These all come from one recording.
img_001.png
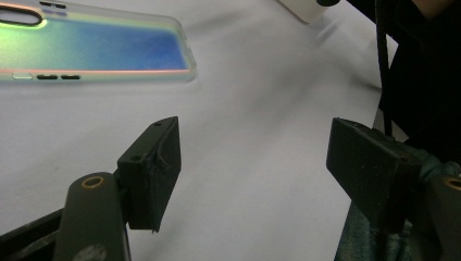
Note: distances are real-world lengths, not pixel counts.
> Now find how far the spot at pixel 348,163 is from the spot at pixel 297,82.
8.2 inches
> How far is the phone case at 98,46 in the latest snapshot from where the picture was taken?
7.6 inches
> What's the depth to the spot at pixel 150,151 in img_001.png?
2.9 inches
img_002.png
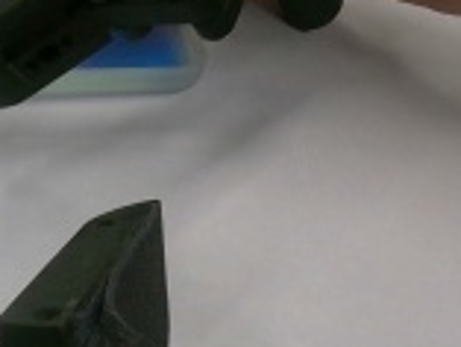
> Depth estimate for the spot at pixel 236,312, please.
7.0 inches
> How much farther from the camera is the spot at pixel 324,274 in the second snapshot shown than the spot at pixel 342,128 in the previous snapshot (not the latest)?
4.1 inches
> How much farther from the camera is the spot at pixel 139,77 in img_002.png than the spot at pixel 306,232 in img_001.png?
1.1 inches
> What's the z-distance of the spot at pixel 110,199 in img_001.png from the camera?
2.4 inches
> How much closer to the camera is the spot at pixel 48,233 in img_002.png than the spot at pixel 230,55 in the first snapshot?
3.1 inches
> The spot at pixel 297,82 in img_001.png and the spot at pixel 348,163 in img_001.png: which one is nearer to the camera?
the spot at pixel 348,163 in img_001.png
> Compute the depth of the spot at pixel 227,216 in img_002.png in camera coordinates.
7.8 inches
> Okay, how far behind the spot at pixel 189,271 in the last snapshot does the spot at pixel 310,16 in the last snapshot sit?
2.5 inches
